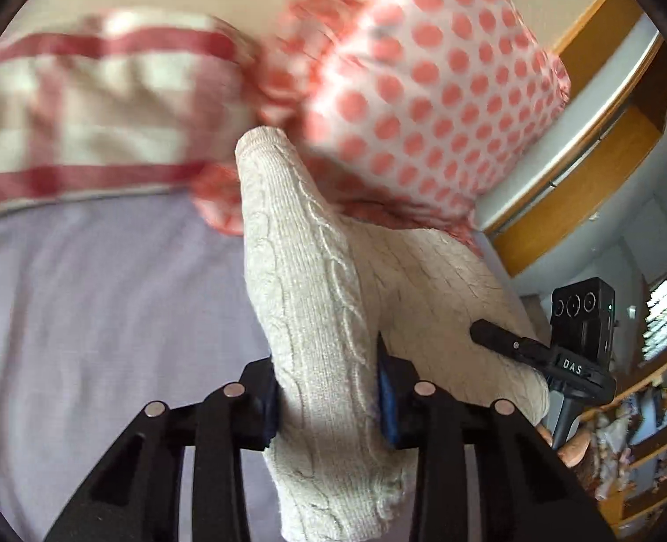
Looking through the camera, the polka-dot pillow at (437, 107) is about 9.6 inches away.
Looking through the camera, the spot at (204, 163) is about 7.9 inches away.
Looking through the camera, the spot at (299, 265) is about 4.7 inches away.
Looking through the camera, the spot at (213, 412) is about 2.5 inches away.
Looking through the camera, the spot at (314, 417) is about 3.2 inches away.
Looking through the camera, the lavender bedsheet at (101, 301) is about 5.0 inches away.
